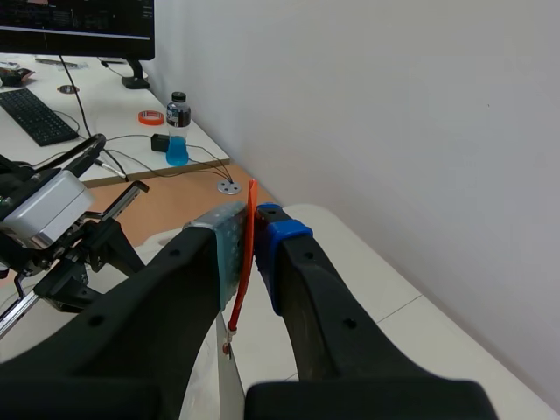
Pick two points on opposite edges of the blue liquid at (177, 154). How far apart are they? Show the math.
Physical span ≈ 9.0 cm
Opposite edges: (177, 136), (177, 165)
Span in the image = 165 - 136 = 29 px
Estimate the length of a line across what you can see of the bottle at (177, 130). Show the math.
Physical span ≈ 22.7 cm
Opposite edges: (177, 165), (179, 92)
Span in the image = √((179 - 177)² + (165 - 92)²) = 73 px
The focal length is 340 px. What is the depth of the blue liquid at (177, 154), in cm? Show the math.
Depth = focal length × physical span / span in the image = 340 × 9.0 / 29 = 105.5 cm
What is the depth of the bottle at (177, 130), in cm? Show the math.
Depth = focal length × physical span / span in the image = 340 × 22.7 / 73 = 105.7 cm
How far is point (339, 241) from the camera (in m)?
0.617
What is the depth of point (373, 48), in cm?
67.3
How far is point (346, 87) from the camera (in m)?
0.748
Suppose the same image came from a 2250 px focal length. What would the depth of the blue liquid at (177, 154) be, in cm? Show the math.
Depth = focal length × physical span / span in the image = 2250 × 9.0 / 29 = 698.3 cm
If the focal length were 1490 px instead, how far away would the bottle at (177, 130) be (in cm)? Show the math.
Depth = focal length × physical span / span in the image = 1490 × 22.7 / 73 = 463.3 cm
